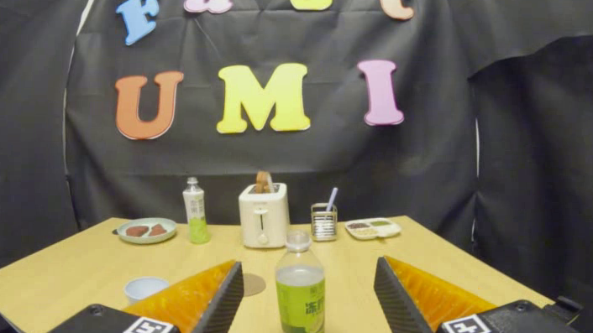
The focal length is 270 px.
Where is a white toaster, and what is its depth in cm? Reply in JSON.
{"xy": [264, 213], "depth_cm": 66.0}
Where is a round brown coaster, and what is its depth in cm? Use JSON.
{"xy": [254, 283], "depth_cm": 47.8}
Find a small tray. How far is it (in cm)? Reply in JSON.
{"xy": [373, 227], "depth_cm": 74.9}
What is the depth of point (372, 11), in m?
1.018
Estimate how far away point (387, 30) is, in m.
1.029
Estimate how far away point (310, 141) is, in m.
0.969
